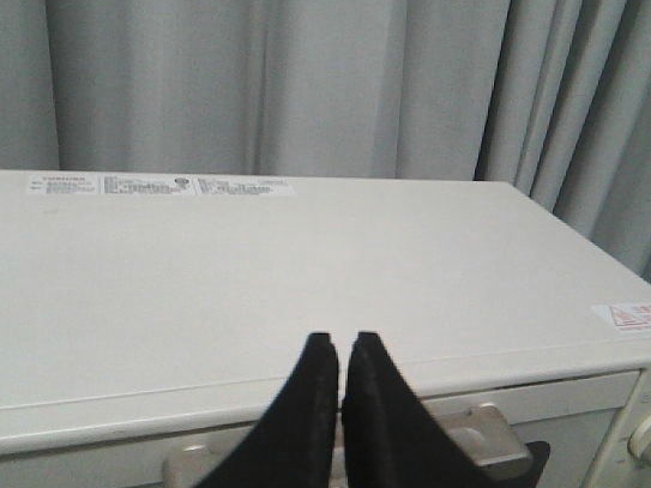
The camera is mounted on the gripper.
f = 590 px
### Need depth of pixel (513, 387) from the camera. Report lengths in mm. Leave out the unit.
250

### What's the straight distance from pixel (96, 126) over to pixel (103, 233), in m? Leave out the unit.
0.187

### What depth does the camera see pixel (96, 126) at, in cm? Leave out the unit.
44.5

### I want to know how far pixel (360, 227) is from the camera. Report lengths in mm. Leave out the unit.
343

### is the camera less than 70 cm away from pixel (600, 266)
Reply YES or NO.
YES

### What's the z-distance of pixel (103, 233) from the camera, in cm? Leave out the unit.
29.1

